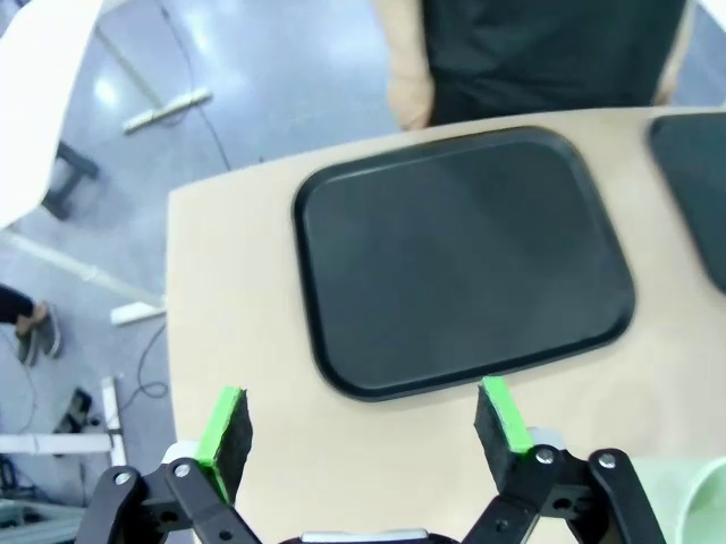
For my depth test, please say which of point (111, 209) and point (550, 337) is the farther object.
point (111, 209)
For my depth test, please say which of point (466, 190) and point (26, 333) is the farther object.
point (26, 333)
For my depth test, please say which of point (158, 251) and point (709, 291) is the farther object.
point (158, 251)
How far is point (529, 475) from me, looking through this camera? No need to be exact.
0.08 metres
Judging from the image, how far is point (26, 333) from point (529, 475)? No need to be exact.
1.99 metres
